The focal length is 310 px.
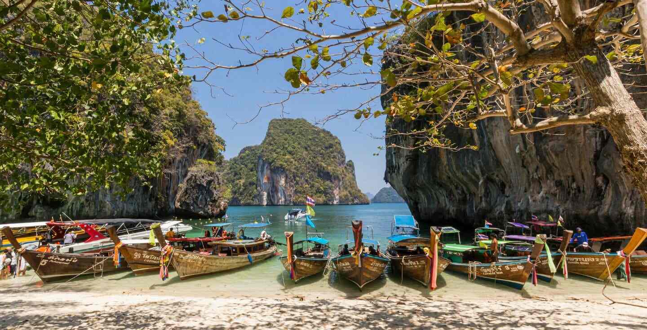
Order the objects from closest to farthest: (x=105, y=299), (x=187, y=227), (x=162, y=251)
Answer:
(x=105, y=299) → (x=162, y=251) → (x=187, y=227)

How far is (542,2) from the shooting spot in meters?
2.97

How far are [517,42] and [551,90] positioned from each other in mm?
595

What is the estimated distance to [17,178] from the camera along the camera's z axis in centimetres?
524

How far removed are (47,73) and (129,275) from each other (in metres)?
8.90

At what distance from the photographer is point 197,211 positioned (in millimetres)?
37438

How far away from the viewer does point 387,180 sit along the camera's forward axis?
122ft

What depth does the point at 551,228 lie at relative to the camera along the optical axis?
55.3 ft

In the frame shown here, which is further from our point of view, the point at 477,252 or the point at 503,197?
the point at 503,197

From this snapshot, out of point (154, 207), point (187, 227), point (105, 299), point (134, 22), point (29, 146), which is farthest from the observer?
point (154, 207)

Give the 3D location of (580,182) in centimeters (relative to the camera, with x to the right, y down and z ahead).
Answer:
(1185, 83, 1409)

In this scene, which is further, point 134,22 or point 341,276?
point 341,276

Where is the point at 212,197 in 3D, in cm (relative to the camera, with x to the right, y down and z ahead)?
(-1402, 413, 3850)

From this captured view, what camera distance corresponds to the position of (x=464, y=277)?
1016cm

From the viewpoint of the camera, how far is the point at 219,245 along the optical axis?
12.4 meters

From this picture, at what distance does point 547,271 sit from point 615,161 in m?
5.88

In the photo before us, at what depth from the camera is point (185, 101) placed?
1252 inches

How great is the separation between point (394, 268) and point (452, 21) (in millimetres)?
16361

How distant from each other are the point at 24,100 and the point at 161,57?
3.41 metres

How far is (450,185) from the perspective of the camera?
88.9 feet

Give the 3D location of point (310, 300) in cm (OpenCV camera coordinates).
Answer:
(-34, 351, 791)

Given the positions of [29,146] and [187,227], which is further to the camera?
[187,227]

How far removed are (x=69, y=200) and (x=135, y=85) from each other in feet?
70.2
